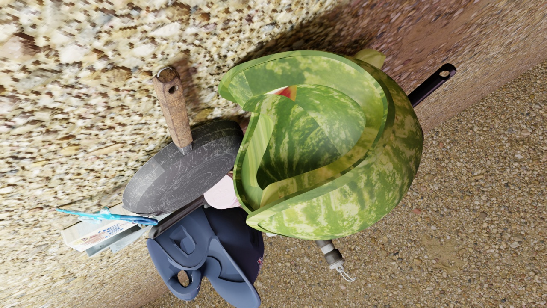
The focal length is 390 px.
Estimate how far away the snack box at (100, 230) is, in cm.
65.2
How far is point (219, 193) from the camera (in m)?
0.698
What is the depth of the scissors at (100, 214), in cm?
55.4
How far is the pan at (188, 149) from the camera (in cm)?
51.0
